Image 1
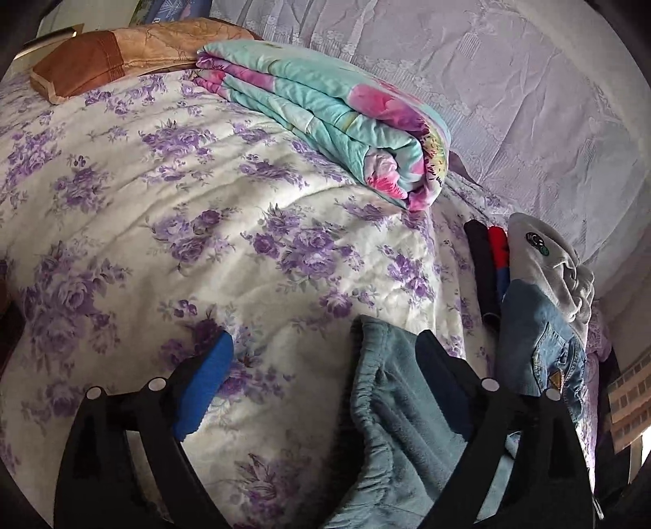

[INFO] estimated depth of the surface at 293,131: 11.4 in
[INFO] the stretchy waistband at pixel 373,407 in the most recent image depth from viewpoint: 4.1 in
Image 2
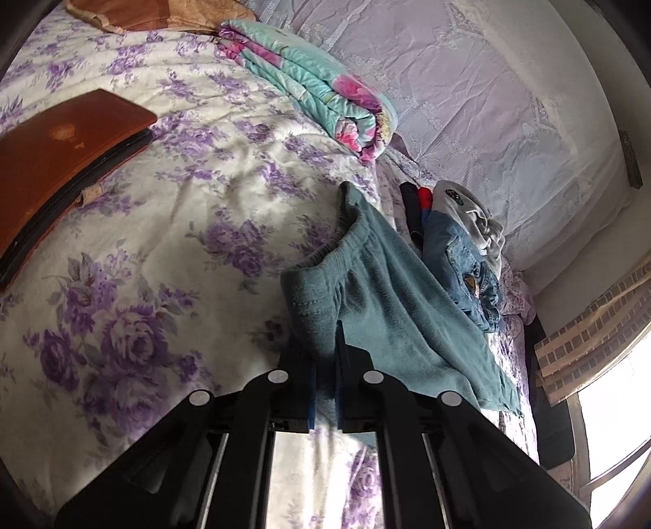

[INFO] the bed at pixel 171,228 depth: 4.3 in
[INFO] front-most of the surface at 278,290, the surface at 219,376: the surface at 219,376
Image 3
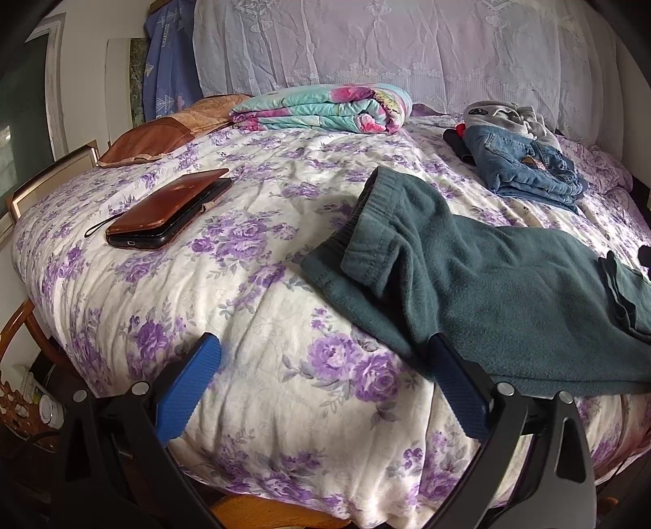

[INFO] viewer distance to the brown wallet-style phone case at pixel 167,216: 6.4 in
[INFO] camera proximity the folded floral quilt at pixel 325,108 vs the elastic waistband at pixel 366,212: the elastic waistband
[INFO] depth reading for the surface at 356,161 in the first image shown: 10.6 in
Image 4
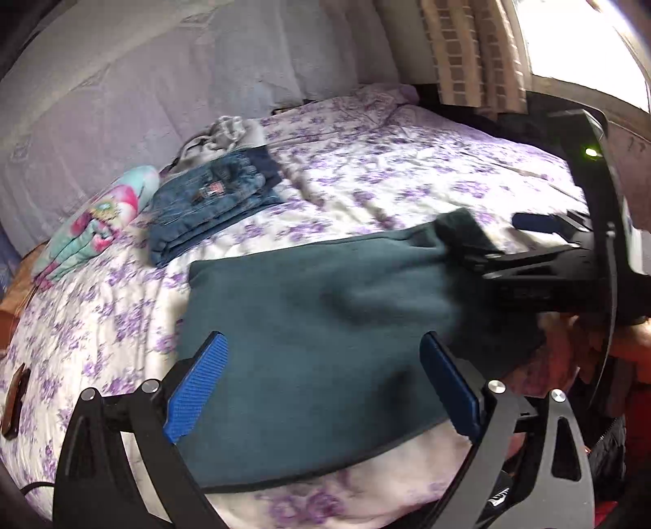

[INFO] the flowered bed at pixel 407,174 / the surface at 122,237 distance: 23.3 in
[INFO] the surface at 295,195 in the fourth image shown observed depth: 15.3 in
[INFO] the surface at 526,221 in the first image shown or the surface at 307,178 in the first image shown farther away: the surface at 526,221 in the first image shown
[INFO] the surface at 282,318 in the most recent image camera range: 6.1 in
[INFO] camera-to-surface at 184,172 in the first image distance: 6.3 in
